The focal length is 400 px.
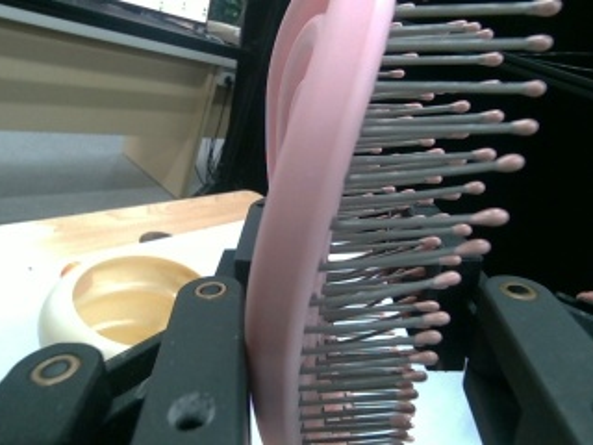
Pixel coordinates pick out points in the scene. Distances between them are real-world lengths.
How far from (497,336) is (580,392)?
1.6 cm

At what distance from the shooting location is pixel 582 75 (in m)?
0.980

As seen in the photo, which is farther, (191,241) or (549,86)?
(549,86)

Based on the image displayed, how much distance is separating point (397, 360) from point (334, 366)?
1.3 cm

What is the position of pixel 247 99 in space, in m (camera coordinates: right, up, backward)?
(-0.180, 0.452, -1.475)

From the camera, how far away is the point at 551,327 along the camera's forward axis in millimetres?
63

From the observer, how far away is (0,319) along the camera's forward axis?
0.295 m

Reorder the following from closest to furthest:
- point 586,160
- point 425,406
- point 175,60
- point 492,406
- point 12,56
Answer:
point 492,406 → point 425,406 → point 586,160 → point 12,56 → point 175,60

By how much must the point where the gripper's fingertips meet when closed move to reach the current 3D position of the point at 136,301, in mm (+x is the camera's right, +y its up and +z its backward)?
(-115, -50, -151)

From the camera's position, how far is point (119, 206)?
1.762m

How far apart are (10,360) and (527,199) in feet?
3.719

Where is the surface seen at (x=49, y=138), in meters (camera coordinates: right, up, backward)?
(-1.305, 0.445, -2.113)

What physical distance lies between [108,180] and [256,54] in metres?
0.987

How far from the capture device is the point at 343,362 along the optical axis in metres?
0.082

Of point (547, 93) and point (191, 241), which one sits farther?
point (547, 93)

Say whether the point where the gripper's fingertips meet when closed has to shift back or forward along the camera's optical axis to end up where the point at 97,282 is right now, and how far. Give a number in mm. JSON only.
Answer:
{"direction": "forward", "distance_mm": 134}

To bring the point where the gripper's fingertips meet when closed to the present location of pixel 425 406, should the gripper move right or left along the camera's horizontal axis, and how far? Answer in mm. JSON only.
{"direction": "right", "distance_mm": 106}

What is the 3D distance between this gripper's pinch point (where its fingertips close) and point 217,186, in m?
1.545

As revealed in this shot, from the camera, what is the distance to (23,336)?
0.289m

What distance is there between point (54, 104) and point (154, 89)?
0.383m

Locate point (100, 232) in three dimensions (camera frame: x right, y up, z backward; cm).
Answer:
(-22.2, -1.2, -45.5)

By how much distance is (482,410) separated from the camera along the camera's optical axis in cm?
7.7

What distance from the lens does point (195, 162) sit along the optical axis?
1.933 m

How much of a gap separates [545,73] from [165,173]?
64.52 inches

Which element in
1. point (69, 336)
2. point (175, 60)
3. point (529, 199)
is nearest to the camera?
point (69, 336)

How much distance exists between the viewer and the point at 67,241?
42.3cm
